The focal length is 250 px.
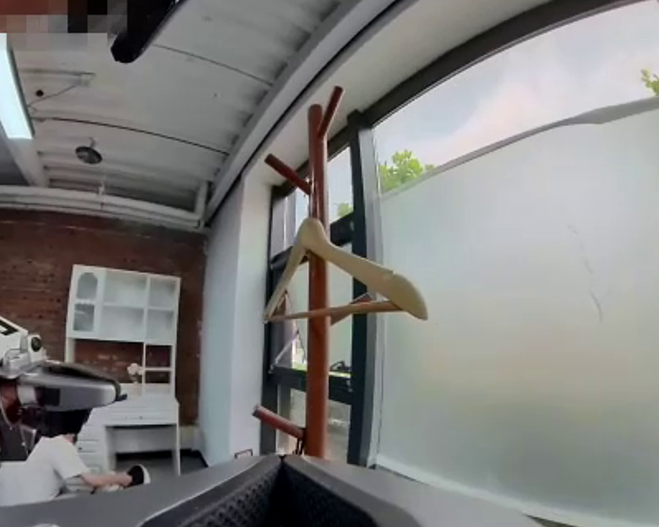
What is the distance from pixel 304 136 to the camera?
64.43 inches

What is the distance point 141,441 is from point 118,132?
288.0 centimetres

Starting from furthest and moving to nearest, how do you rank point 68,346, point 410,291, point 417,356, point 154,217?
point 154,217
point 68,346
point 417,356
point 410,291

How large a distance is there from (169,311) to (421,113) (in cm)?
246.2

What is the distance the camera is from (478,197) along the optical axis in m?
0.933

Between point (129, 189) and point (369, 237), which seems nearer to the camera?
point (369, 237)

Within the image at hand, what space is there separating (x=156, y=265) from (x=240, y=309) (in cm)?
138.3

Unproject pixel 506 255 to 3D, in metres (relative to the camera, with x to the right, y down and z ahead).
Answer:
(0.607, -0.053, 0.812)

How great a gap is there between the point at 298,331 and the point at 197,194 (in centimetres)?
182.6

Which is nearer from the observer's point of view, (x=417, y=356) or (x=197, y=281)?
(x=417, y=356)

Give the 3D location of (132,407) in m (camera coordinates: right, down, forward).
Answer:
(-1.535, 1.067, 1.358)

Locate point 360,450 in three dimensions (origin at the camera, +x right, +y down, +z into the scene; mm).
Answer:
(164, 780, 882)

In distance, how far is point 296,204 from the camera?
202.1cm

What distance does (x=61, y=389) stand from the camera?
13.5 cm

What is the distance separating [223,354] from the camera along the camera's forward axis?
5.501ft

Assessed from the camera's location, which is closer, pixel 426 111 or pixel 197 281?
pixel 426 111

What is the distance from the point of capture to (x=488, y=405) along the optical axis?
704mm

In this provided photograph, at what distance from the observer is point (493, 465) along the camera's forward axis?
0.608 m

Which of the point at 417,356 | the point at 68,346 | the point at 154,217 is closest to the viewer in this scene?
the point at 417,356

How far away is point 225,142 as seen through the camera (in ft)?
6.550

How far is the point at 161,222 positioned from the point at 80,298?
1.133 m

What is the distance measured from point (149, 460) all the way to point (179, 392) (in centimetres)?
79.3

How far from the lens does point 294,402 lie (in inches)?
61.87
